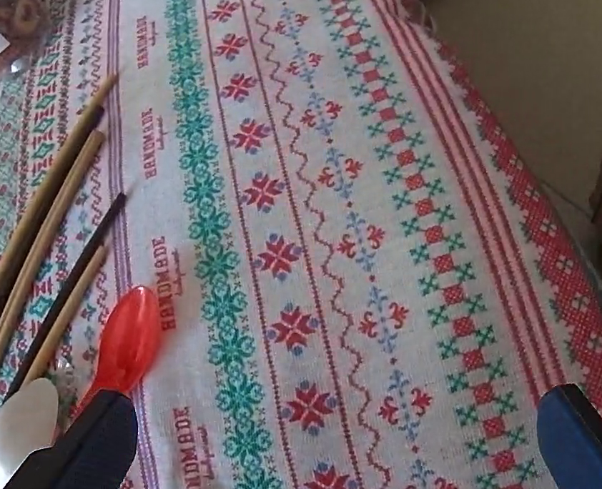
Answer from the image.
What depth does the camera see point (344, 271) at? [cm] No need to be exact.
19
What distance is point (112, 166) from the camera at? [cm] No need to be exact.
24
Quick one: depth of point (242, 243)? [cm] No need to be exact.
20
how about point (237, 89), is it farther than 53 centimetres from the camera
no
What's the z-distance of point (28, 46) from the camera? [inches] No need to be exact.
11
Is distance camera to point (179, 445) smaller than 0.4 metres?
yes
